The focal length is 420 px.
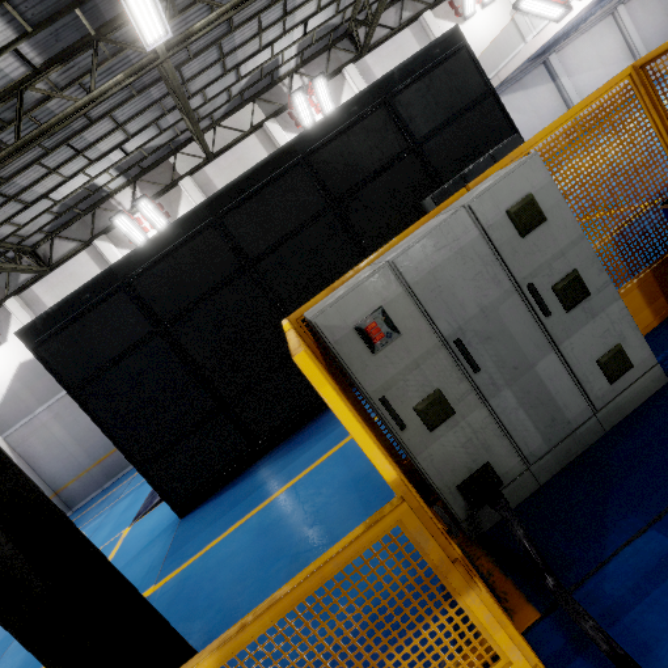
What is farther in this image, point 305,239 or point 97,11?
point 97,11

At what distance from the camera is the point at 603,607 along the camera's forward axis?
7.72 feet

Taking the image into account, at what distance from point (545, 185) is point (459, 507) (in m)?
2.52

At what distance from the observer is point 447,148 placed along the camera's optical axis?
8.27 m

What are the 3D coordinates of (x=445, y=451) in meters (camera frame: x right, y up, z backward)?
(0.86, -0.89, -3.17)

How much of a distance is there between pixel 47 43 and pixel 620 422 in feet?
38.7

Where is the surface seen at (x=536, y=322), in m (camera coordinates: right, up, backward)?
(1.57, 0.09, -3.20)

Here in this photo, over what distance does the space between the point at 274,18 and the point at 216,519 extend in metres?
14.2

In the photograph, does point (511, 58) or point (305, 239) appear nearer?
point (305, 239)

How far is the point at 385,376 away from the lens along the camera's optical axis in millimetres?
3041

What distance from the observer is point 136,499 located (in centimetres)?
1208

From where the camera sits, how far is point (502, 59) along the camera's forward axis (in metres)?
15.7

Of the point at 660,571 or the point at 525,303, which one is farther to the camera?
the point at 525,303

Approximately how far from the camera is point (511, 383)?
10.5ft

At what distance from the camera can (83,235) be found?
16.5 meters

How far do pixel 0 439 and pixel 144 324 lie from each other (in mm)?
13627

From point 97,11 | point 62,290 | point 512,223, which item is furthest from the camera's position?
point 62,290

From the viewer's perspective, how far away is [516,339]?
316 cm

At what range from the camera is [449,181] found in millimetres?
7896

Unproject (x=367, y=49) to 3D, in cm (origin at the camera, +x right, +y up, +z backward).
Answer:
(137, 1144, -1669)

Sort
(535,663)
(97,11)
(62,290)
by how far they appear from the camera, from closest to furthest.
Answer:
(535,663) < (97,11) < (62,290)

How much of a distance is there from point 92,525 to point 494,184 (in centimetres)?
1463

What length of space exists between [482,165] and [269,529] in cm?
710
